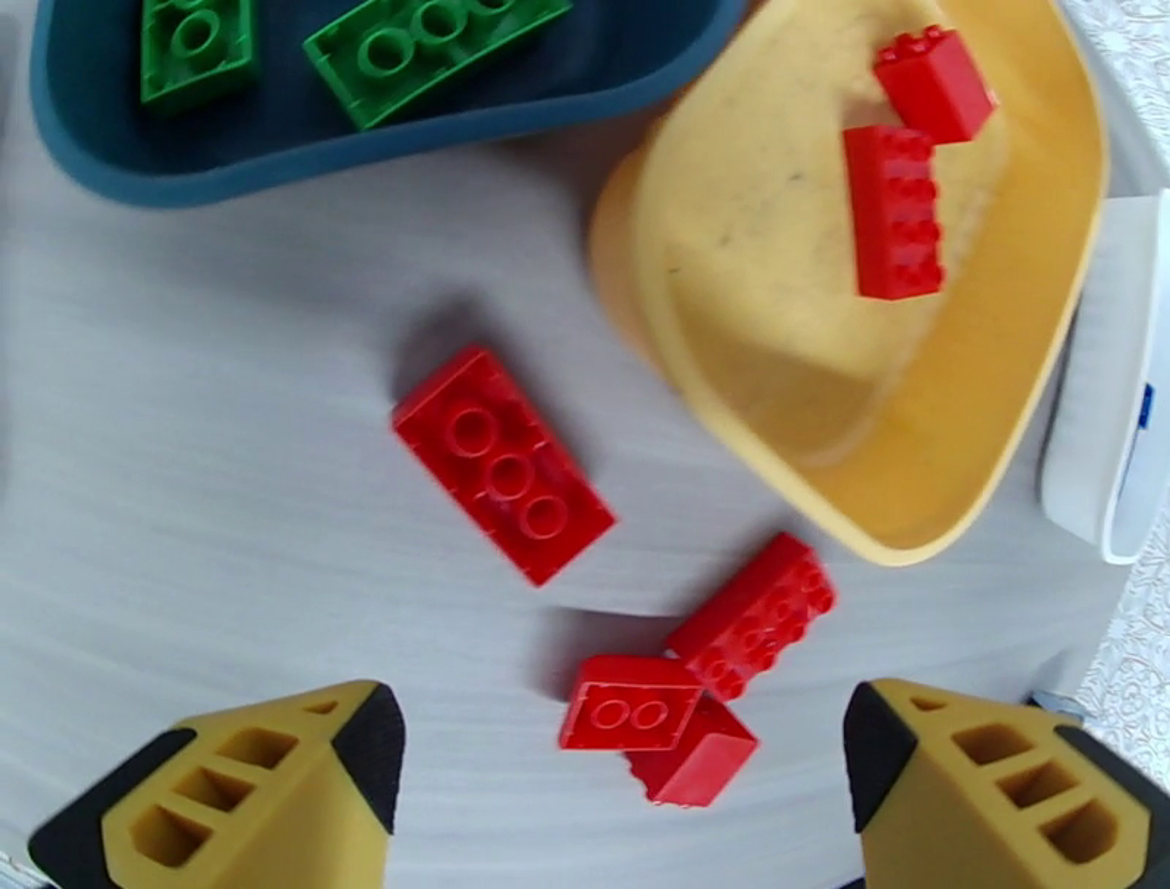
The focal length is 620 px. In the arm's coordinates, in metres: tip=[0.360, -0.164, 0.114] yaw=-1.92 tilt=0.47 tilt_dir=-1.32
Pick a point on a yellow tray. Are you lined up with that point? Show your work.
Yellow tray: pixel (878, 549)
Where the gripper would land: (493, 546)
Error right in the image: about 0.099 m
Error up in the image: about -0.001 m
Image right, in the arm's axes = (cos(yaw), sin(yaw)) = (cos(-1.92), sin(-1.92)) = (-0.342, -0.940)
Image up, in the arm's axes = (-sin(yaw), cos(yaw)) = (0.940, -0.342)
Move = error right * image right + error up * image up = 0.099 * (-0.342, -0.940) + (-0.001) * (0.940, -0.342) = (-0.035, -0.093) m
New position = tip + move = (0.360, -0.164) + (-0.035, -0.093) = (0.325, -0.257) m
Length of the move = sqrt((-0.035)^2 + (-0.093)^2) = 0.099 m
Lined up (within 0.02 m)? 0.099 >= 0.02, so no
